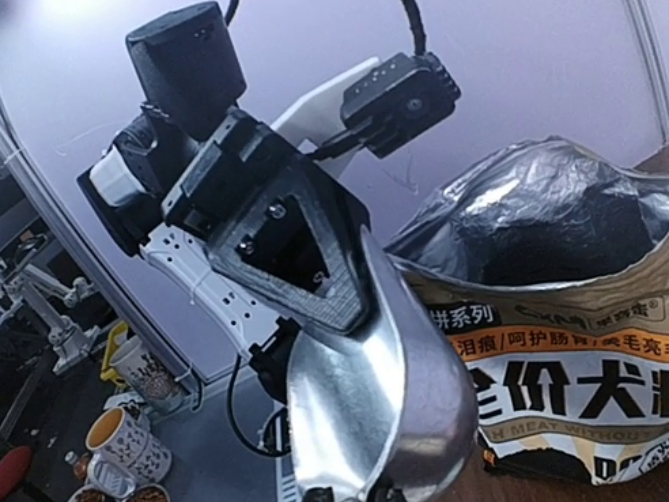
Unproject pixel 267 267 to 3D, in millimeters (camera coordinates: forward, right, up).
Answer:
(206, -30, -7)

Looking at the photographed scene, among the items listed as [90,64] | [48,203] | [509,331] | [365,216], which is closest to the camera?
[365,216]

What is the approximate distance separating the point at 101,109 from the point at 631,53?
0.890m

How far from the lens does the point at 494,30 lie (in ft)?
2.051

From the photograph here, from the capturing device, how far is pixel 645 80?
678 millimetres

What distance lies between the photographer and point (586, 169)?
0.236m

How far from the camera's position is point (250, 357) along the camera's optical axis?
0.513m

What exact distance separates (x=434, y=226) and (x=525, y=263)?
0.209 feet

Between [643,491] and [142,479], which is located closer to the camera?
[643,491]

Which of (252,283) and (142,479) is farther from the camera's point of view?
(142,479)

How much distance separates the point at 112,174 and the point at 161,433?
0.523m

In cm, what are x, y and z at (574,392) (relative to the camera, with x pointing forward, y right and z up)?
(23.3, 13.8, -8.1)

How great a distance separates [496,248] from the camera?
268 mm

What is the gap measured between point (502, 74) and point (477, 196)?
1.636ft

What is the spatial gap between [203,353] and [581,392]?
0.676 meters

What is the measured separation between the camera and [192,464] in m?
0.639

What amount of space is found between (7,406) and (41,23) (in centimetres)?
362.5

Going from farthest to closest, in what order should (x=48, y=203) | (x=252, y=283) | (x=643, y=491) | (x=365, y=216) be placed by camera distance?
(x=48, y=203)
(x=643, y=491)
(x=365, y=216)
(x=252, y=283)

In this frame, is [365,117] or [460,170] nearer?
[365,117]

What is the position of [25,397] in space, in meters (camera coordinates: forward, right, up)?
(3.167, -2.627, -1.222)

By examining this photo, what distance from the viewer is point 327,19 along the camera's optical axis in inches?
23.48

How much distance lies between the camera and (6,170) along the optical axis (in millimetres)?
677

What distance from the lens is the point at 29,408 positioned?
315.6cm
